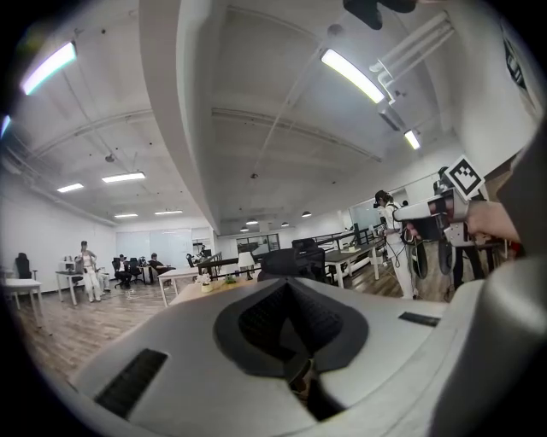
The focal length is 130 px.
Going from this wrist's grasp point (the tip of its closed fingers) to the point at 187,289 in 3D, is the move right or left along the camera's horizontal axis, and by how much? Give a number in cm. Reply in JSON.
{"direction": "left", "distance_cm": 112.5}

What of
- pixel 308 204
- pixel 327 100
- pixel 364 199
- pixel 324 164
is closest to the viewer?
pixel 327 100

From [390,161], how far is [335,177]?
228.9 centimetres

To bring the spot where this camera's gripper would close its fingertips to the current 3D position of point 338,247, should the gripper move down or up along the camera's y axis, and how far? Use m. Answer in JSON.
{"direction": "down", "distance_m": 0.635}

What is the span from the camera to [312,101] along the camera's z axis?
69.29 inches

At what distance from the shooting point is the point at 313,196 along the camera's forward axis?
6524 millimetres

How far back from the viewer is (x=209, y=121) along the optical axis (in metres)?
1.722

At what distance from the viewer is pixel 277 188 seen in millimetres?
5339

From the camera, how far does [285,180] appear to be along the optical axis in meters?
4.824

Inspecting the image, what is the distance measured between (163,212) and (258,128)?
471.5 centimetres

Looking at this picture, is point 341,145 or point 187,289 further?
point 341,145

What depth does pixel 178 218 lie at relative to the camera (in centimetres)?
461.9

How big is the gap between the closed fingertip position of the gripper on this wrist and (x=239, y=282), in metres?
1.619

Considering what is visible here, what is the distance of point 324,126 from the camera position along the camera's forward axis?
7.678 ft

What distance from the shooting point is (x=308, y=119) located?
7.014 feet

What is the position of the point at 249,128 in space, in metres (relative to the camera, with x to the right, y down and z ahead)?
(-0.610, -1.759, 2.267)

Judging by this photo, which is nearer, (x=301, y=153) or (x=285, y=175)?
(x=301, y=153)

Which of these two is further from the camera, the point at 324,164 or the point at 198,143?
the point at 324,164

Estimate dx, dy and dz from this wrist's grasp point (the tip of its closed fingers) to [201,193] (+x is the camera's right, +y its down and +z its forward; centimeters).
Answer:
(-133.2, -42.5, 183.2)

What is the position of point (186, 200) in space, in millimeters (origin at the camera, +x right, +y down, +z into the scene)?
(-4109, -672, 4907)

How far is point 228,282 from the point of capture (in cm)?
140.9

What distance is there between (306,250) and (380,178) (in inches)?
181.15

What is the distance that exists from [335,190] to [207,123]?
18.350ft

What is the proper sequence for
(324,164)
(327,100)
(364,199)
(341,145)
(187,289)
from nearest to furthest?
(187,289) → (327,100) → (341,145) → (324,164) → (364,199)

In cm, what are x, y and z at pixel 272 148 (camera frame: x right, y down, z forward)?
(-19.9, -167.3, 296.6)

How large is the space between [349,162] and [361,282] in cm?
395.6

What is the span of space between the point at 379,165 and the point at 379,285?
429.8 cm
